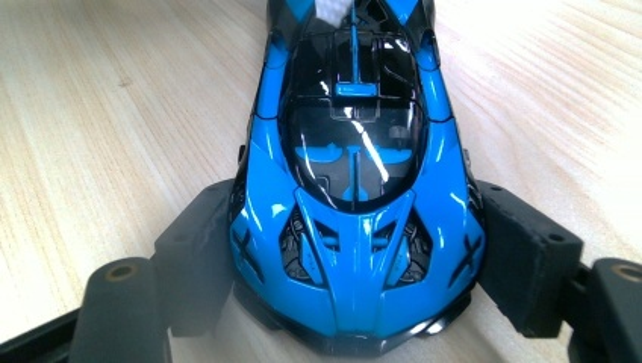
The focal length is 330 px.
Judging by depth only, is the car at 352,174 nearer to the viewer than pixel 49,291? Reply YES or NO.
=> YES
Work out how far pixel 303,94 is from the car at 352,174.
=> About 2.5 centimetres
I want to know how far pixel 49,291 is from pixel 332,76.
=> About 10.5 centimetres
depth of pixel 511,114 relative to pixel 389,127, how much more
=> About 5.2 centimetres
